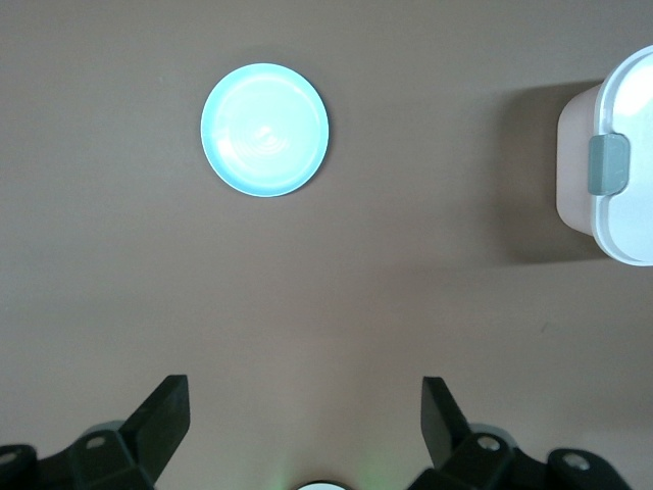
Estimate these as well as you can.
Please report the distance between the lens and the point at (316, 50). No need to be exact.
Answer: Around 56 cm.
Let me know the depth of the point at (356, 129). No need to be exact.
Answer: Around 58 cm.
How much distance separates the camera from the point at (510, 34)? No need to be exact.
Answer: Around 55 cm.
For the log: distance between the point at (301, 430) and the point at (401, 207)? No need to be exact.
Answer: Around 41 cm.
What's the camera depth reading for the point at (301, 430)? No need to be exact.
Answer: Around 68 cm.
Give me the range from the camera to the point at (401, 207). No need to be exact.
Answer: Around 60 cm.
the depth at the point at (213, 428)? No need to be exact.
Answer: Around 69 cm.
